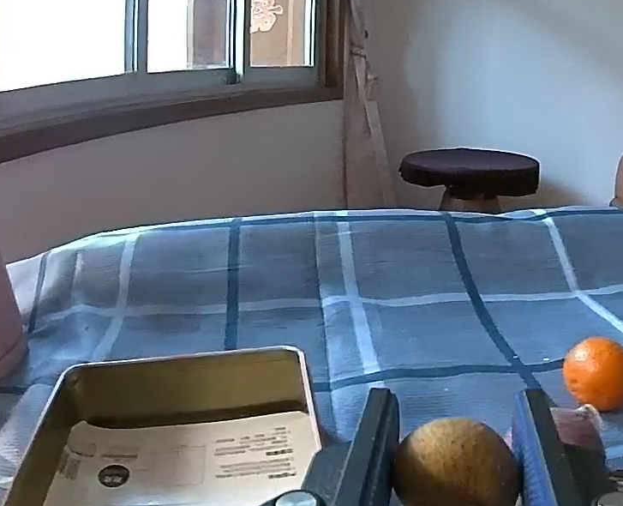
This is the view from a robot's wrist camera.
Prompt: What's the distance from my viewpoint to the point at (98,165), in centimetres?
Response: The point at (98,165) sits about 133.9 centimetres away.

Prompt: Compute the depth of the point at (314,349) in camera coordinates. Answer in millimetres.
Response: Its depth is about 388 millimetres.

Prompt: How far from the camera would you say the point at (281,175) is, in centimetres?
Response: Around 216.1 centimetres.

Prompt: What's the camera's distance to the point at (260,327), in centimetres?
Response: 42.1 centimetres or so.

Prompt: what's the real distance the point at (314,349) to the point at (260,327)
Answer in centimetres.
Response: 5.5 centimetres

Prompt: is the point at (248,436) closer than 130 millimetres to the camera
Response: No.

